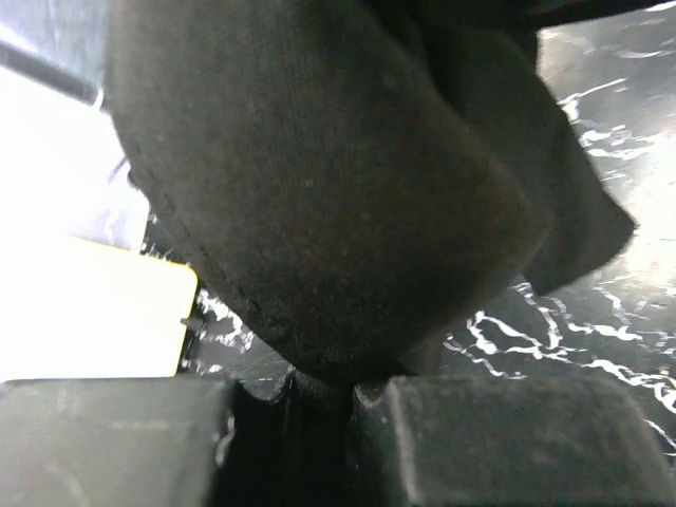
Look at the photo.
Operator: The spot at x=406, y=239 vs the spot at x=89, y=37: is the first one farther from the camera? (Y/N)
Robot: N
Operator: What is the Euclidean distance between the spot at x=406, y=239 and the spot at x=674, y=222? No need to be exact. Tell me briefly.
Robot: About 42cm.
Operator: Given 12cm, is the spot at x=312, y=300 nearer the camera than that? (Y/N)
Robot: Y
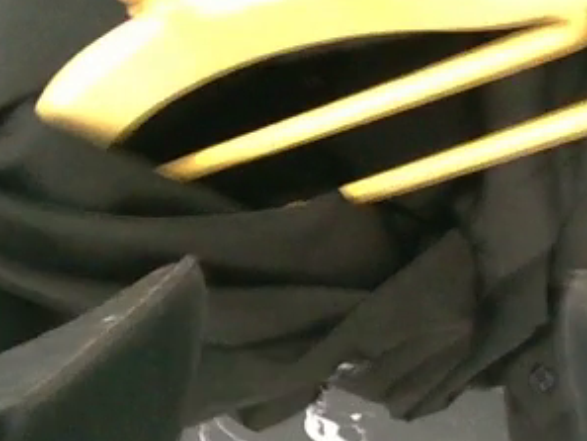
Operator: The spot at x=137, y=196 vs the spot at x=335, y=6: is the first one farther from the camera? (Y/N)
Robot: Y
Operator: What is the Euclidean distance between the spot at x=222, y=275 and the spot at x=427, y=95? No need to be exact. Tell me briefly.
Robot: About 7cm.
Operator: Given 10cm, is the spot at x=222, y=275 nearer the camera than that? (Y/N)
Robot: N
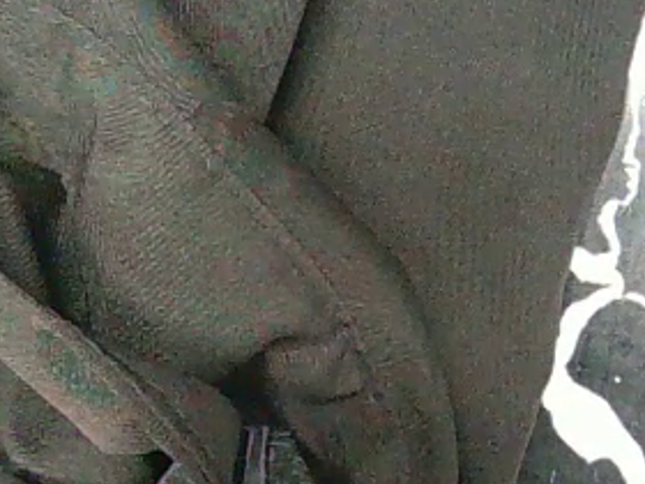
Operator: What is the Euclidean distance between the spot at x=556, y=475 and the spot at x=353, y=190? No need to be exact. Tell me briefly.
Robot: About 7cm.
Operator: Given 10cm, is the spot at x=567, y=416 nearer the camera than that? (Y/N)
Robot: N
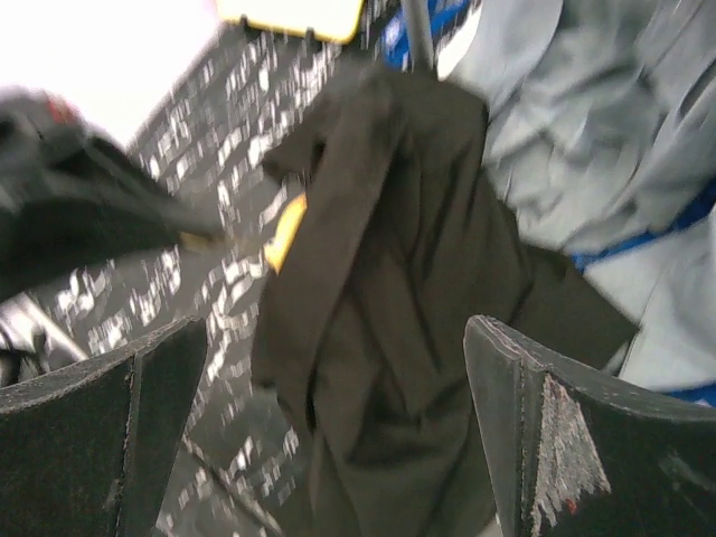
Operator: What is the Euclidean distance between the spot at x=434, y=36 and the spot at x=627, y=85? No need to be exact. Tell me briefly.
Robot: About 33cm.
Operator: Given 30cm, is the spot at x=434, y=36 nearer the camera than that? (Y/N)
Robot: N
